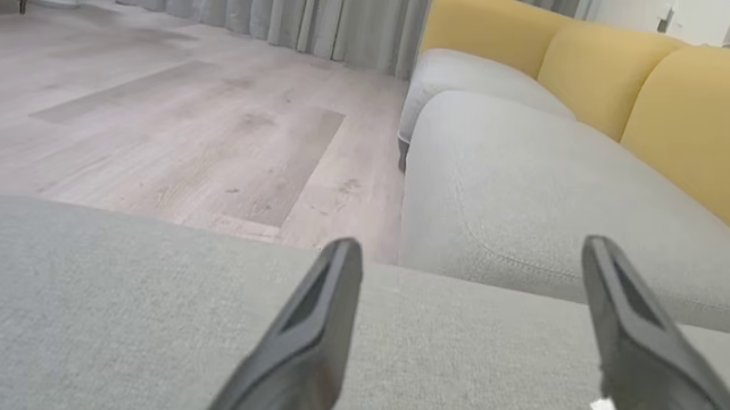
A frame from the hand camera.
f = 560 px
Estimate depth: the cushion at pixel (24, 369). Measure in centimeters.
About 27 cm.
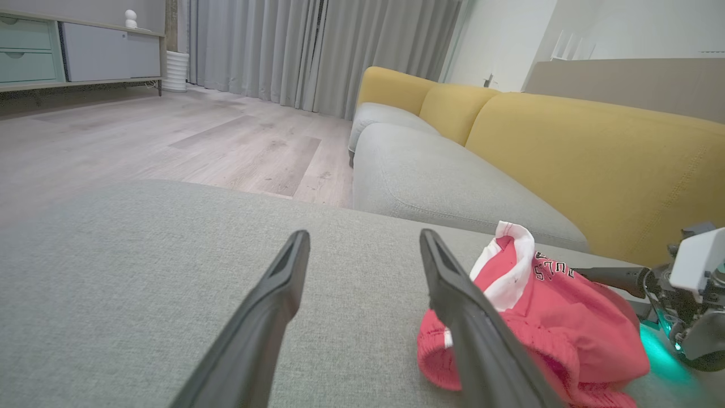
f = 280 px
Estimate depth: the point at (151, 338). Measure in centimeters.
About 17 cm.
